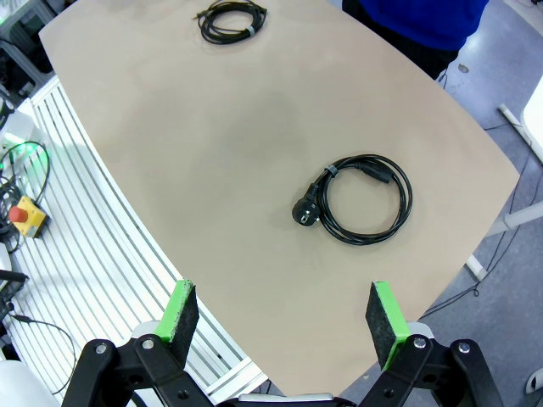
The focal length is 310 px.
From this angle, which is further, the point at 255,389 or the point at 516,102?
the point at 516,102

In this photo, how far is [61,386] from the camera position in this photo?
529 mm

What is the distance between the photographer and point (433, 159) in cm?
48.7

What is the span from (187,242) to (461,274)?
1357 mm

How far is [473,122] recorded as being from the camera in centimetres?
50.5

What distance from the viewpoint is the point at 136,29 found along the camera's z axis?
1.946 ft

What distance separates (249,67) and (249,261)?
36.0 centimetres

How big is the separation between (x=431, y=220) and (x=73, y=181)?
792 millimetres

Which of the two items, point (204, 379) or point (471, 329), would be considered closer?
point (204, 379)

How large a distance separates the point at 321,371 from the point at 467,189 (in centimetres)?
39.3

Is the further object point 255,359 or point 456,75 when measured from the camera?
point 456,75

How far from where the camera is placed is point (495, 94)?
5.080ft

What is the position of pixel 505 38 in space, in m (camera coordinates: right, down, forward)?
(1.889, -1.387, 1.692)

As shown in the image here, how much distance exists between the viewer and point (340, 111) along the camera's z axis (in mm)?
514

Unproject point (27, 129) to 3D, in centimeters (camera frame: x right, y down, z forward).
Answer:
(-72.0, -23.3, 67.4)

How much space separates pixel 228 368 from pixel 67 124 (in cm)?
75.4

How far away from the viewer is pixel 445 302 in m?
1.254

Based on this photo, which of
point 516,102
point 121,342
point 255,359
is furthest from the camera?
point 516,102

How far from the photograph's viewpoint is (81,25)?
61.9 centimetres

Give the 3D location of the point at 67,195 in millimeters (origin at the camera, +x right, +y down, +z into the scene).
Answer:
(-514, -34, 650)

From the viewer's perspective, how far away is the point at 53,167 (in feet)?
2.205

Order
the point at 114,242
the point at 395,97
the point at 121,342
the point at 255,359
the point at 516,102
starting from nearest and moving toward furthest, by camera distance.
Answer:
the point at 255,359 < the point at 395,97 < the point at 121,342 < the point at 114,242 < the point at 516,102

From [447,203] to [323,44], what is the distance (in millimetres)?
387
